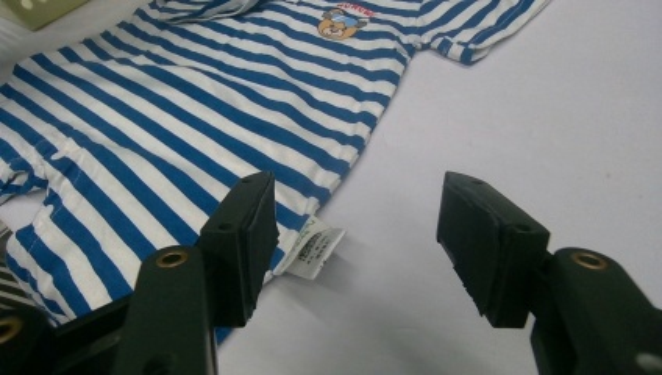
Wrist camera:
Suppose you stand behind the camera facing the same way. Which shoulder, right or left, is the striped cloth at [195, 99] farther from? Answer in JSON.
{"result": "right"}
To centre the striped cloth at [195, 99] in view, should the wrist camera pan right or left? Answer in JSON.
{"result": "left"}
